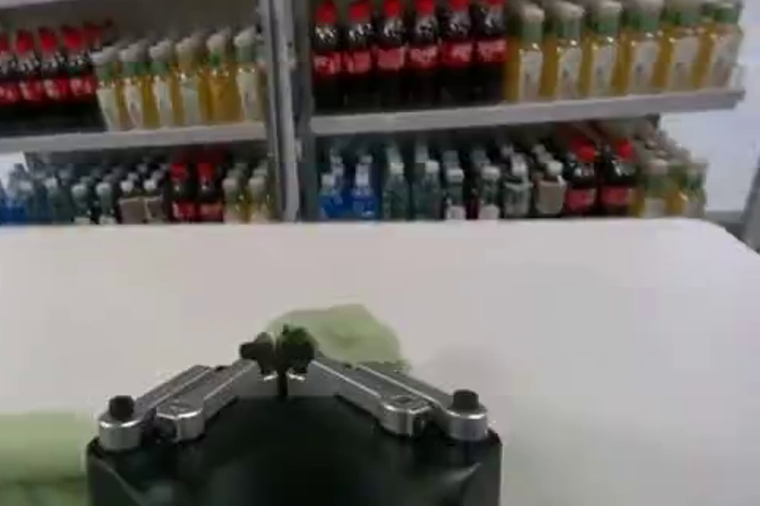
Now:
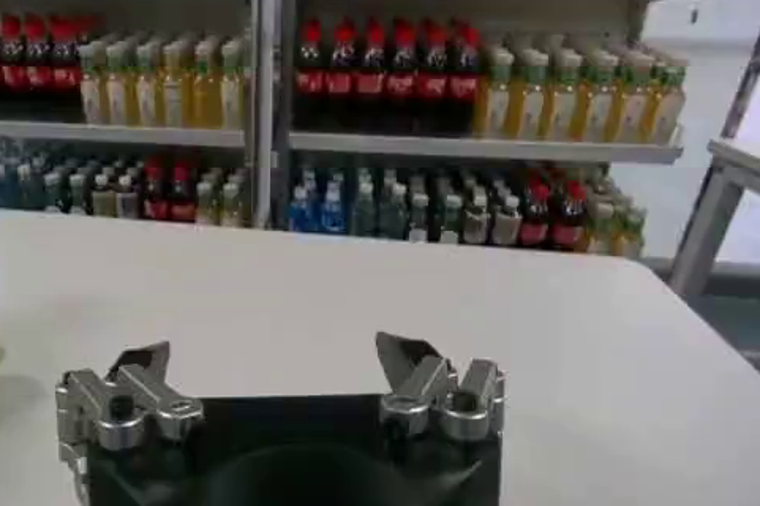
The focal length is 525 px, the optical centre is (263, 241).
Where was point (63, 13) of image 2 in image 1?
[75, 23]
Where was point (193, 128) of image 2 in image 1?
[213, 125]
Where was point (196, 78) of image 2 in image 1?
[211, 73]
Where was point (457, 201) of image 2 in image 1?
[495, 173]
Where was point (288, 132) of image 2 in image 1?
[310, 118]
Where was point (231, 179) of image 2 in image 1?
[256, 172]
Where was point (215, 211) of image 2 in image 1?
[243, 206]
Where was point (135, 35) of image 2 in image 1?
[146, 37]
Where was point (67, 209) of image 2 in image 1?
[96, 218]
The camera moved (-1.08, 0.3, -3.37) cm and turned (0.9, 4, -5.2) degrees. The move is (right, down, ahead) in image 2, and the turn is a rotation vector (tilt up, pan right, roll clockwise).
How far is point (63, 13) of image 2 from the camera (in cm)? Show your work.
Match in image 1: (75, 23)
Lens distortion: small
Without the rotation = (75, 23) rotated by (-0.9, -4, 5.2) degrees = (55, 9)
Shift in x = 55 − 63 = -8 px, too small to triangulate
Estimated depth ≈ 152.2 cm
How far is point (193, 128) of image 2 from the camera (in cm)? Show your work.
Match in image 1: (213, 125)
Lens distortion: small
Without the rotation = (213, 125) rotated by (-0.9, -4, 5.2) degrees = (186, 127)
Shift in x = 186 − 193 = -7 px, too small to triangulate
Estimated depth ≈ 132.1 cm
